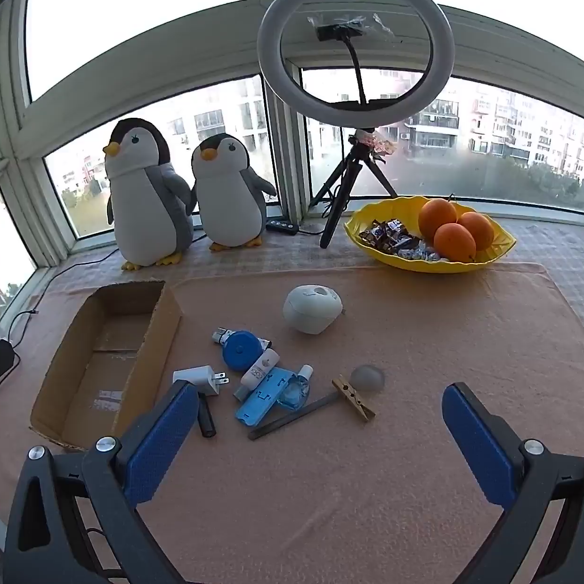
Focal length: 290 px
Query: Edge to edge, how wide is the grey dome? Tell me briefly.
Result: About 41 millimeters, judging by the image.
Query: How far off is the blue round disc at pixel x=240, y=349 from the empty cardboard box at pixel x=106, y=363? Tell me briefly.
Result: Close to 225 millimeters.
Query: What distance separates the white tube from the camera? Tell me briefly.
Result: It's about 316 millimeters away.
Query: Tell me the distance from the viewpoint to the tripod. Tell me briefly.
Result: Depth: 296 millimeters.
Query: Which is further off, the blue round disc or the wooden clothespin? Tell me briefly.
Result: That's the blue round disc.
